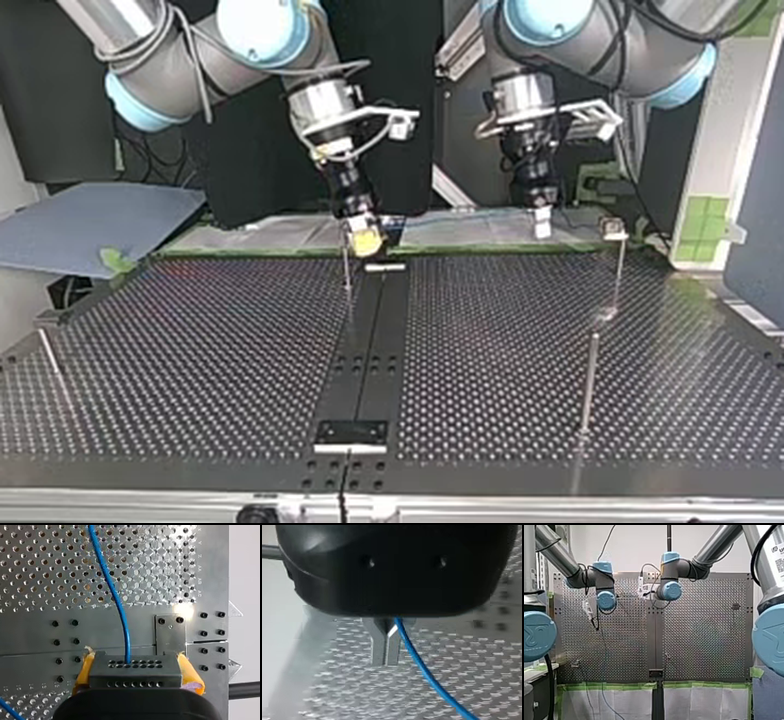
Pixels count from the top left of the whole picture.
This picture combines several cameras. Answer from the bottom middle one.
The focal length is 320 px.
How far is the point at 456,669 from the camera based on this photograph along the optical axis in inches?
16.68

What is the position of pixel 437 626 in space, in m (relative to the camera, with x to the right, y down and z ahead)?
(0.064, 0.006, 0.470)

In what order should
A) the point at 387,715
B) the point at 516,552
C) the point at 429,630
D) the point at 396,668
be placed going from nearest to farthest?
the point at 387,715 → the point at 396,668 → the point at 429,630 → the point at 516,552

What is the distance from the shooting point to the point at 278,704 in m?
0.42

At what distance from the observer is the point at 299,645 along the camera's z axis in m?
0.47

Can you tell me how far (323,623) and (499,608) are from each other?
0.26m

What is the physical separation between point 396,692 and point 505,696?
0.13 meters

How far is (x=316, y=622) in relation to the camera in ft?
1.64

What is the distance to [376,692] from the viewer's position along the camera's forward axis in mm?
414

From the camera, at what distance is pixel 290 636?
1.656 feet

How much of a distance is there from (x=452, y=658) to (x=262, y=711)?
10.33 inches

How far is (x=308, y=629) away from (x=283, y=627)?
56 mm

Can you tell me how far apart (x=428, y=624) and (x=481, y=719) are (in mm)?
153

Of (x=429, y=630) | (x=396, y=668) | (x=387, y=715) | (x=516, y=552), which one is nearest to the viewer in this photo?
(x=387, y=715)

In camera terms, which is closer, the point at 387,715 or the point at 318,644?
the point at 387,715

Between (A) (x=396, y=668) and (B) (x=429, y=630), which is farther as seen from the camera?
(B) (x=429, y=630)

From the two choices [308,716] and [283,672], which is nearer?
[308,716]

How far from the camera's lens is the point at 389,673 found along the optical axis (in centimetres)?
43.0

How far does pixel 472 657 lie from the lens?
0.43 meters

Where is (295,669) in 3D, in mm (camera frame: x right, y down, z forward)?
(-137, 67, 450)

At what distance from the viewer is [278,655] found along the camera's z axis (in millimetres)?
479

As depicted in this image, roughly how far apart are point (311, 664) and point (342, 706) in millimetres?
85

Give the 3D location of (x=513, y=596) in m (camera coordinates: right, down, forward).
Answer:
(0.173, -0.036, 0.491)
